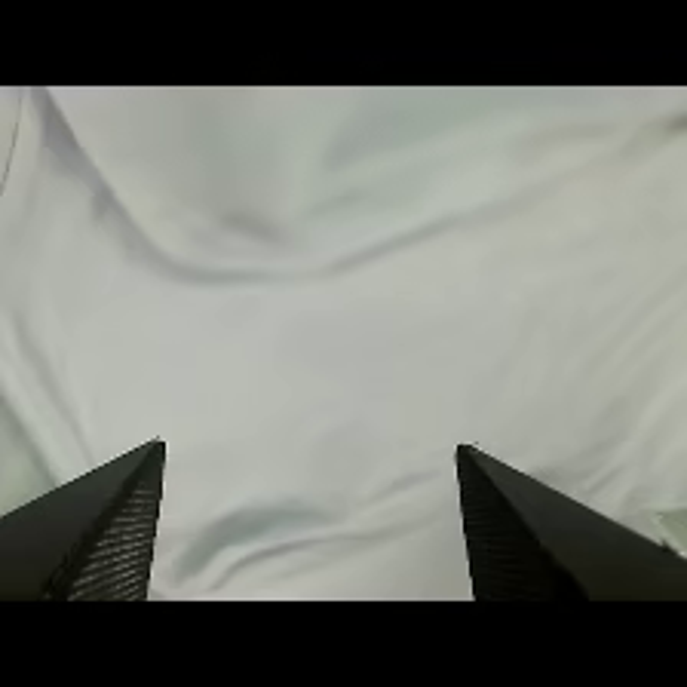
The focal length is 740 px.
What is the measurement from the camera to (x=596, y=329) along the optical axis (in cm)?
29.2

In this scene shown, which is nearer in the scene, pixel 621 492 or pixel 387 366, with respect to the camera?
pixel 387 366

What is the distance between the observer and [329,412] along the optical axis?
27.8 cm

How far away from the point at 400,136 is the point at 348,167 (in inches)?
0.69

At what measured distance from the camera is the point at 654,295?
0.950 feet

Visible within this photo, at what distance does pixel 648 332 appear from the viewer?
303 mm

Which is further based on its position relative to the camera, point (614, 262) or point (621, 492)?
point (621, 492)

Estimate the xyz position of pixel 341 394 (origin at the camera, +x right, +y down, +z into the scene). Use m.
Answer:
(0.008, 0.014, 0.274)

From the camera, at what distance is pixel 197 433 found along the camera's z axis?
0.27 metres

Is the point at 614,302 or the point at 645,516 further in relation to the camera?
the point at 645,516

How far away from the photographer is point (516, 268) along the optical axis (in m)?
0.26

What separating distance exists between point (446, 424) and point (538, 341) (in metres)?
0.05

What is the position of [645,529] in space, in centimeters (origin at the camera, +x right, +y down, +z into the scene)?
(18.1, 9.7, 41.0)

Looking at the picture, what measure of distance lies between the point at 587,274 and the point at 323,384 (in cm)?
10.5

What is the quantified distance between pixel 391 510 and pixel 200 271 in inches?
6.14

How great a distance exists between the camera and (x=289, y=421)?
27.6 centimetres

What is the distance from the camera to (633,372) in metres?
0.32

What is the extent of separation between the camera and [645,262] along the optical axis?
0.905ft

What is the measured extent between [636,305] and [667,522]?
177 mm

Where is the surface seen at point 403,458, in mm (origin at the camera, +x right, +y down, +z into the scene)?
(35, 43, 308)
